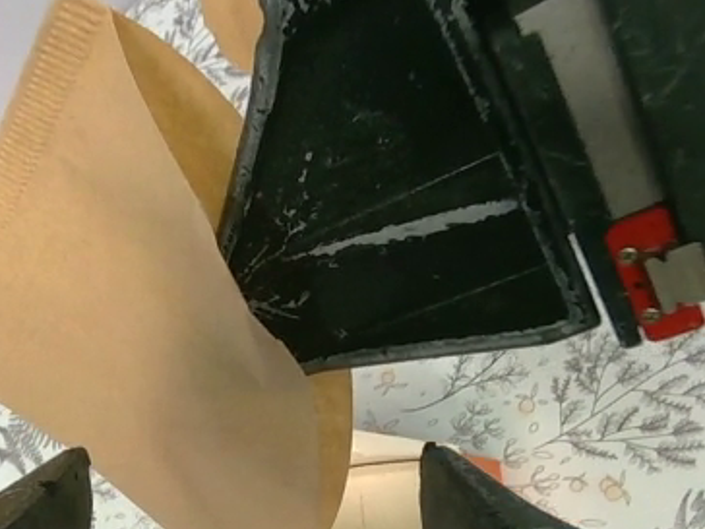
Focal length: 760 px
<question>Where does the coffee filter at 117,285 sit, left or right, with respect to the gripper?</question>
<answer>Left</answer>
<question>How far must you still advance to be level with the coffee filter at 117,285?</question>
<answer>About 2.3 centimeters</answer>
